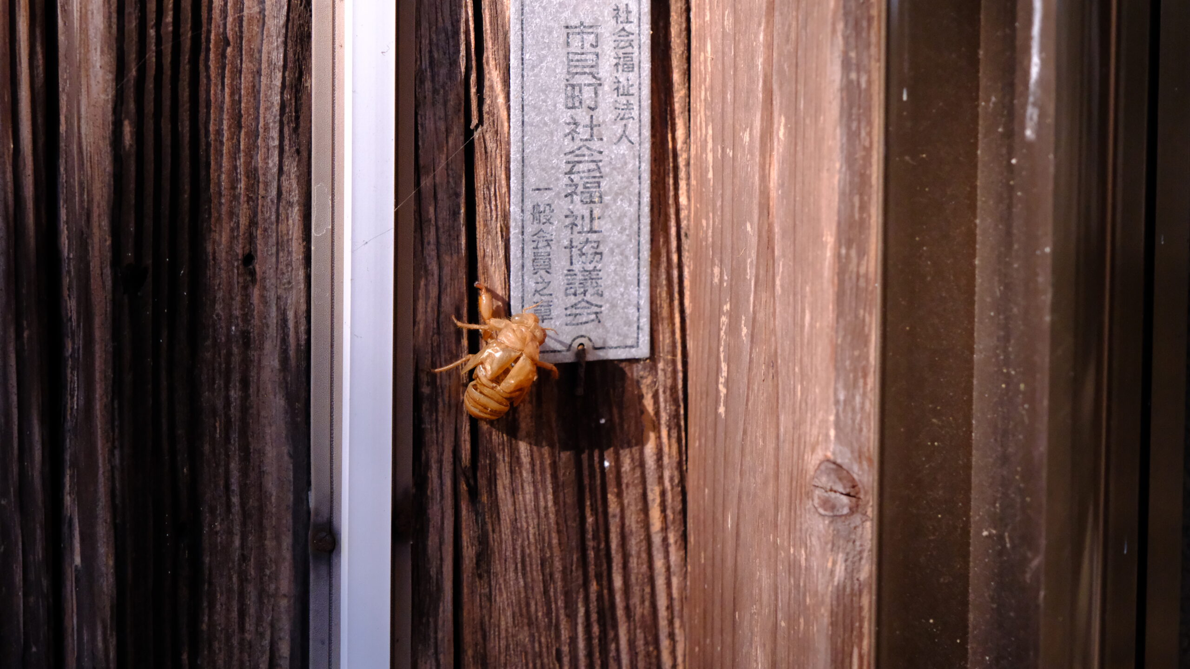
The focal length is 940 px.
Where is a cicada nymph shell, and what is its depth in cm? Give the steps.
Pixel: (501, 360)
Endpoints: (487, 419), (512, 317)
Size in the image = sqrt((512 - 487)**2 + (419 - 317)**2) = 105 px
Physical size ~ 2.6 cm
Distance from the camera = focal length * physical size / size in the image = 940 * 2.6 / 105 = 23.3 cm
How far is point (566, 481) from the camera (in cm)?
25.2
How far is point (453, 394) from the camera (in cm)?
24.5
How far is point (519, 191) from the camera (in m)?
0.24
